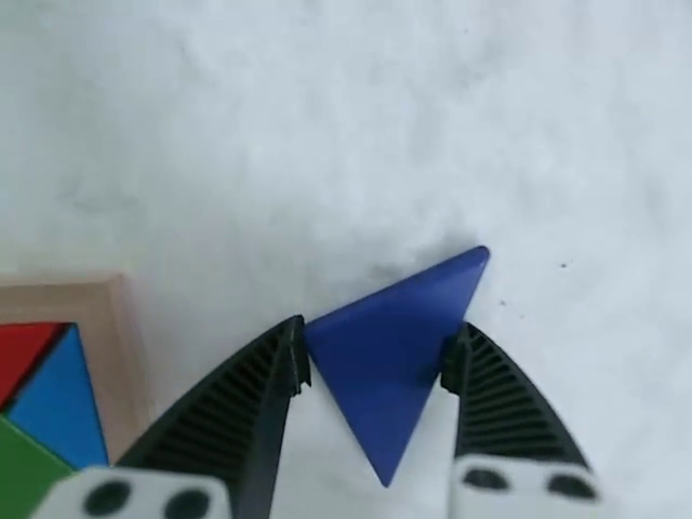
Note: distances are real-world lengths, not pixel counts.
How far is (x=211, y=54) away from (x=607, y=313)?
103 mm

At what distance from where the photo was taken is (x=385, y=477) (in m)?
0.126

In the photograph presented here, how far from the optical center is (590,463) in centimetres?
12.3

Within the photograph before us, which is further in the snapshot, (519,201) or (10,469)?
(10,469)

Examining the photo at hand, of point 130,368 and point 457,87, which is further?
point 130,368

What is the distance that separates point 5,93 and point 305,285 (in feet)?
0.260

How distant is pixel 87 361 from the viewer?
117 millimetres

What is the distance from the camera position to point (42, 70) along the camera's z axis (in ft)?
0.347

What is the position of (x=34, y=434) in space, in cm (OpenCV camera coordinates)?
(-8.2, 4.4, 12.4)

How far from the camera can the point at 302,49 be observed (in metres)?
0.100

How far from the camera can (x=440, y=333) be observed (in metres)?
0.110

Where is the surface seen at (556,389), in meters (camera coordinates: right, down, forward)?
(0.048, 0.031, 0.118)

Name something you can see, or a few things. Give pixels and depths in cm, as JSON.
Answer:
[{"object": "bench", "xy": [324, 130], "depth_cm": 10.4}, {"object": "dark blue triangle", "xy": [391, 357], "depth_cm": 11.3}]

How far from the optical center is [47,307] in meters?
0.114

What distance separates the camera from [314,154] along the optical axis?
106 millimetres

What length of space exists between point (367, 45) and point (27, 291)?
9.4 cm
